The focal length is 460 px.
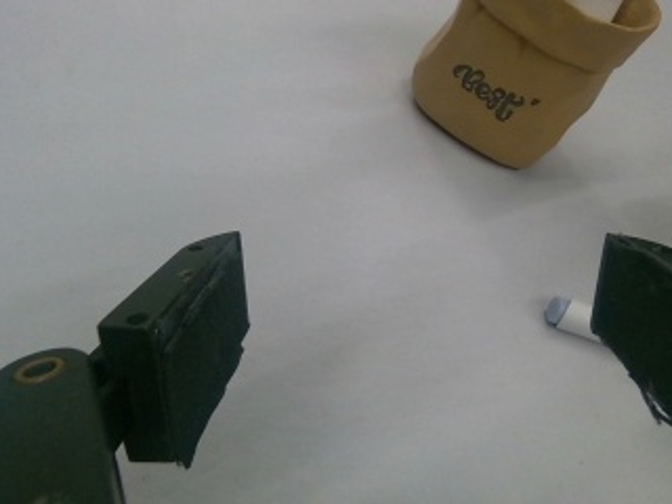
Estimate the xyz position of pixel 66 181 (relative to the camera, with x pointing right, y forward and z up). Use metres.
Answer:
(-0.091, 0.162, 0.024)

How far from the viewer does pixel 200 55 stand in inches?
8.52

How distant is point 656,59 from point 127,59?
1.244 feet

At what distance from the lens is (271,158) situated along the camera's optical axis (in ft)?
0.622

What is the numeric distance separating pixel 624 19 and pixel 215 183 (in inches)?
7.45

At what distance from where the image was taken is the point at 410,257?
17.6 centimetres

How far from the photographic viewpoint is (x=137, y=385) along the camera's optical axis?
0.068m

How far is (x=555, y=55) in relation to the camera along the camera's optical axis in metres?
0.170

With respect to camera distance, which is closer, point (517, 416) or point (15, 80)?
point (517, 416)

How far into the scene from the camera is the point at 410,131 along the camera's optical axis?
22.0 cm

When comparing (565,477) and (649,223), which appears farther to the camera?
(649,223)

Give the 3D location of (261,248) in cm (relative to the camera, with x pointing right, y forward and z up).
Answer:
(-2.6, 16.4, 0.1)

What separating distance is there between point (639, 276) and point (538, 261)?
0.371 ft

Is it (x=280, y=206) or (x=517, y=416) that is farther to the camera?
(x=280, y=206)

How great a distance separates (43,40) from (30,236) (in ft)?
0.331

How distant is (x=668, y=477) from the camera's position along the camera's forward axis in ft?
0.478

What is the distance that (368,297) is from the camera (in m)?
0.162

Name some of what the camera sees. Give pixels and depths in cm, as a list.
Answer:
- pouch (528, 78): 18.1 cm
